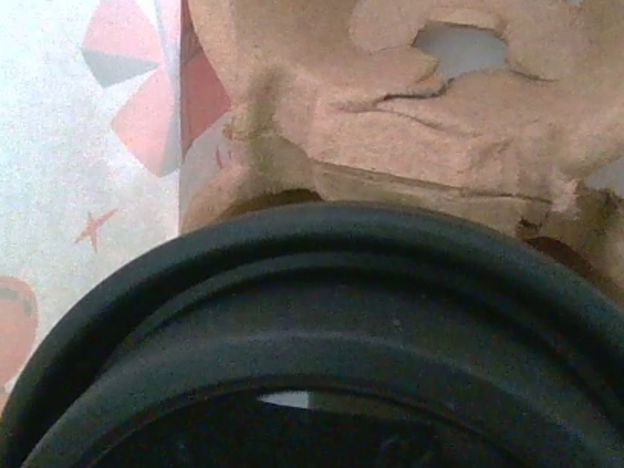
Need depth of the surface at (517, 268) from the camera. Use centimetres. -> 6.5 cm
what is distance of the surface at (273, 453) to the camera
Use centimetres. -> 5.6 cm
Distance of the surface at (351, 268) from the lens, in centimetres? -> 6.7 cm
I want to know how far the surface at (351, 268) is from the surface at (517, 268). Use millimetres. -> 18 mm
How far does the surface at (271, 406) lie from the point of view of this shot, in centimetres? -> 5.5 cm
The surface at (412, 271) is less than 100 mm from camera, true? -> yes
